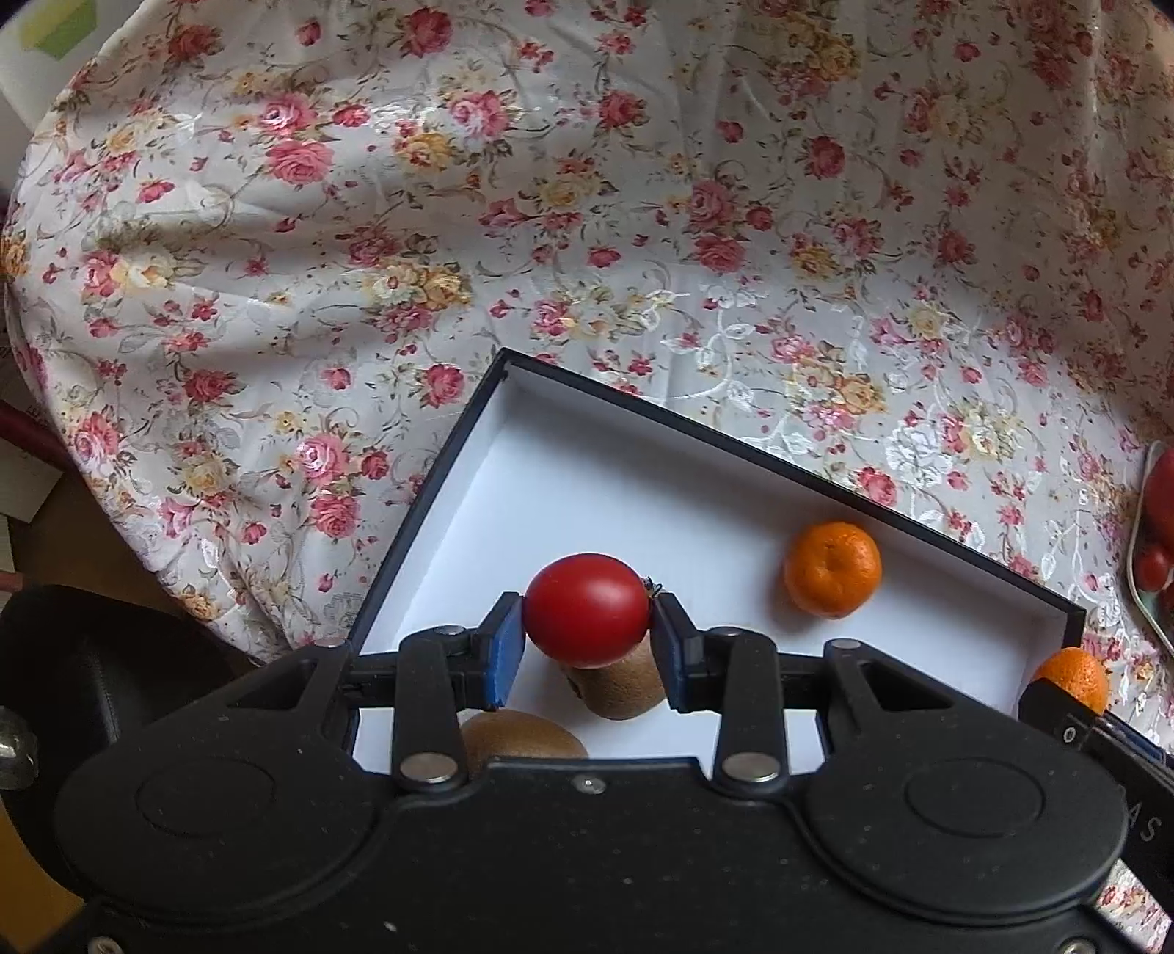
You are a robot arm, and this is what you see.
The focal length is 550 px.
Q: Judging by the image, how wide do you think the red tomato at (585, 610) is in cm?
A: 3.2
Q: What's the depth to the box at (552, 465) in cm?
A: 26.0
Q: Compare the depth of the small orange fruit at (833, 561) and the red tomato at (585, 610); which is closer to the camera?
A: red tomato
